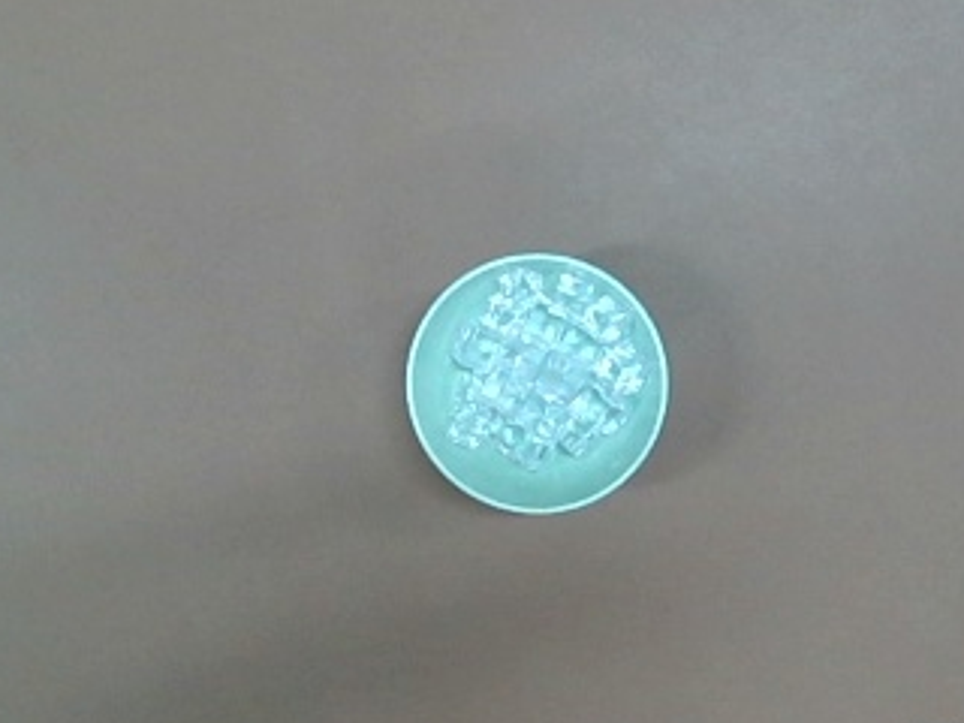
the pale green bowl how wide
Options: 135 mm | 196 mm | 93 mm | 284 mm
135 mm
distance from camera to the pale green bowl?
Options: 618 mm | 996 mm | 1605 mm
618 mm
